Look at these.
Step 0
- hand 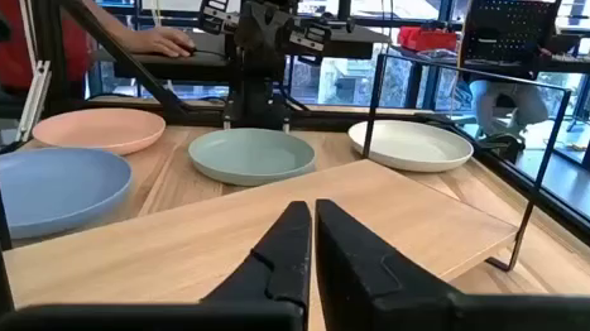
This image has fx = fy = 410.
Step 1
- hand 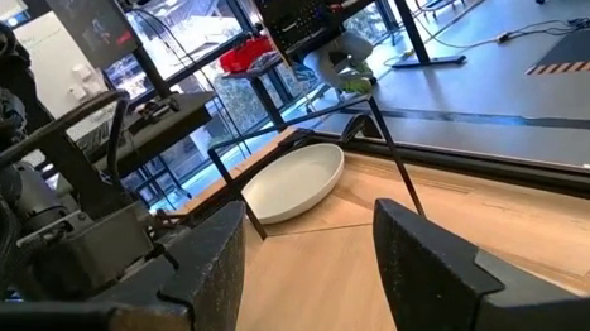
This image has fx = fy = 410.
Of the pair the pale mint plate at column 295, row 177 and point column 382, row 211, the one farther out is the pale mint plate at column 295, row 177.
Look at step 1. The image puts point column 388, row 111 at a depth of 313.2 centimeters.
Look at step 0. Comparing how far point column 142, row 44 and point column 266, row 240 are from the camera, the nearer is point column 266, row 240.
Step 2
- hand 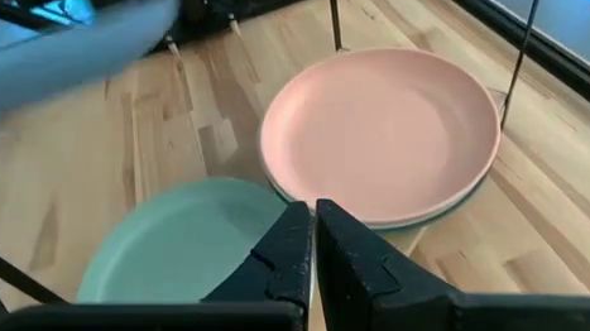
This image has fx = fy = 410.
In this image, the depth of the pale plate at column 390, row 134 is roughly 35.5 centimeters.
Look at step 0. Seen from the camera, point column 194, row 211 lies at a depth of 37.3 centimeters.
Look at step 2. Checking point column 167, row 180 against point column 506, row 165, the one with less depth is point column 506, row 165.
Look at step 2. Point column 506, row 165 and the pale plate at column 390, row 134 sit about 13.7 centimeters from each other.
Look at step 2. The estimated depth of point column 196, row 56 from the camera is 63.4 centimeters.
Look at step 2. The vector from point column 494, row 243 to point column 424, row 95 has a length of 14.2 centimeters.
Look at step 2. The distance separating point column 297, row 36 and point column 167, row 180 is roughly 29.9 centimeters.
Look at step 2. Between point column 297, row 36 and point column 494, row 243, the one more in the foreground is point column 494, row 243.
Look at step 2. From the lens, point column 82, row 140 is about 55.3 centimeters away.
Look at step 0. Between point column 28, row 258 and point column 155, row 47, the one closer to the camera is point column 28, row 258.
